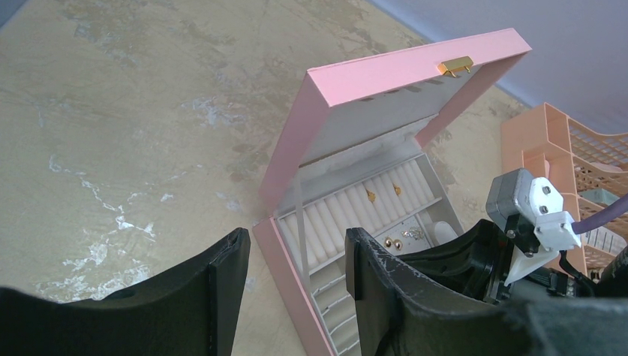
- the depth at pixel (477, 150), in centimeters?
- Depth: 59.3 cm.
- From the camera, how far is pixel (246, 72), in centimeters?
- It's roughly 44.3 cm from the lens.
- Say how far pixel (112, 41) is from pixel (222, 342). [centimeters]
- That's roughly 41.1 cm.
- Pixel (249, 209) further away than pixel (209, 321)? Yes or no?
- Yes.
